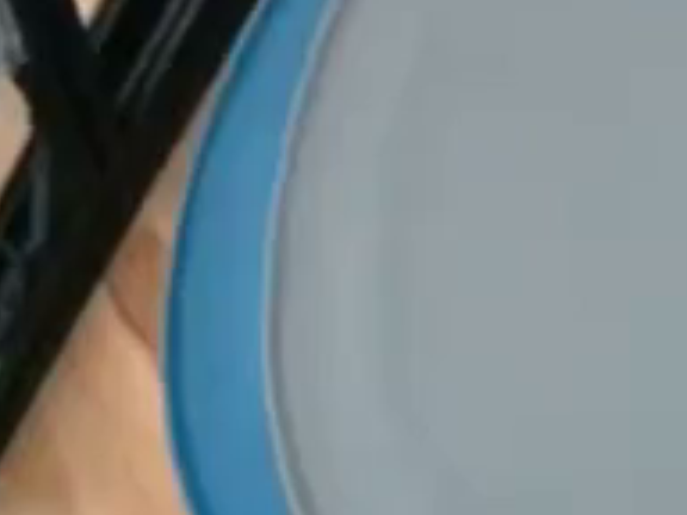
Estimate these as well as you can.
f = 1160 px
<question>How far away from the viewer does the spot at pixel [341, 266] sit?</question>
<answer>approximately 364 mm</answer>
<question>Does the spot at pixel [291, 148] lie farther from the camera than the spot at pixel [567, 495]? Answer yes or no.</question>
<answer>yes</answer>
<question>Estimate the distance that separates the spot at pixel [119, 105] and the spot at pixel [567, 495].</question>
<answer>approximately 269 mm</answer>
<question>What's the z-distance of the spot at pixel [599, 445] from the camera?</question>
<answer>approximately 270 mm</answer>
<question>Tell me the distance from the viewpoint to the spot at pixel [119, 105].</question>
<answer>approximately 471 mm</answer>
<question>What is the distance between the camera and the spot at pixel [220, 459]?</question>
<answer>approximately 367 mm</answer>
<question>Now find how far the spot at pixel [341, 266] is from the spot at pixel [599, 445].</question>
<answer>approximately 119 mm</answer>
